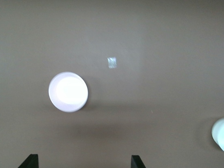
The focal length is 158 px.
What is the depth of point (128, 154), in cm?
54.6
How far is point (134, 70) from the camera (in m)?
0.503
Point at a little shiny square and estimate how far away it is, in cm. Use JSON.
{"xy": [112, 62], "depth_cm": 50.2}
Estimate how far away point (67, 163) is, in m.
0.561
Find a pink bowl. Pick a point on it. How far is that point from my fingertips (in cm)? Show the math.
Where the fingertips would meet: pixel (85, 158), depth ≈ 16.4 cm
Pink bowl: pixel (69, 91), depth ≈ 52.0 cm
Forward = object depth - fingertip depth = 52.0 - 16.4 = 35.6 cm
Right of the fingertips ≈ -7.8 cm
Down from the fingertips ≈ -8.5 cm
Total distance = sqrt(forward^2 + right^2 + down^2) = sqrt(35.6^2 + (-7.8)^2 + (-8.5)^2) = 37.4 cm
